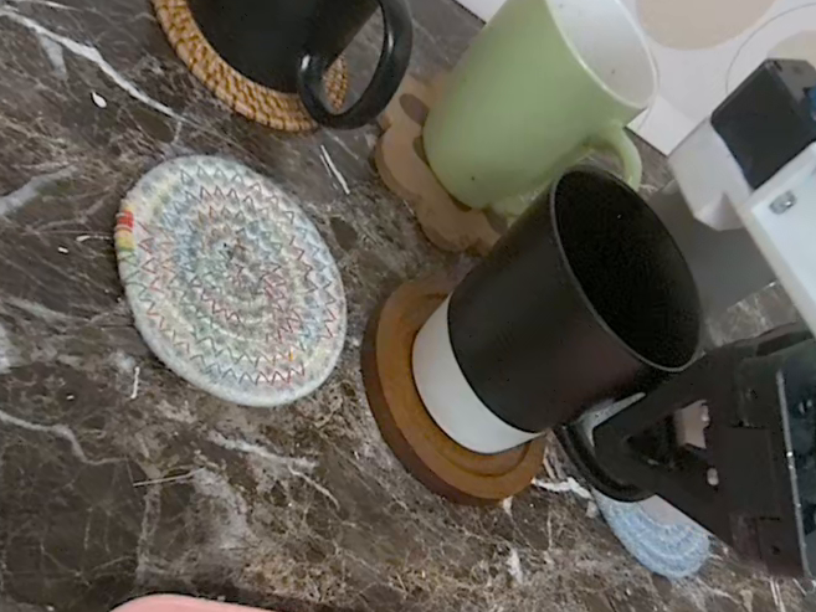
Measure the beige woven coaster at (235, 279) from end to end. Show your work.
True span: about 10.7 cm
Opposite edges: (185, 156), (276, 406)
Span in the image = sqrt((276 - 185)^2 + (406 - 156)^2) = 266 px
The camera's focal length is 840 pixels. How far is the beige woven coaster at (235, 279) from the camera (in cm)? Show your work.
Depth = focal length * true span / span in the image = 840 * 10.7 / 266 = 33.8 cm
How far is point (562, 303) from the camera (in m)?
0.306
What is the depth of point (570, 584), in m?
0.412
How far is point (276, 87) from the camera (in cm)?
40.2
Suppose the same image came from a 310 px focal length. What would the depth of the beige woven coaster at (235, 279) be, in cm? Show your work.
Depth = focal length * true span / span in the image = 310 * 10.7 / 266 = 12.5 cm
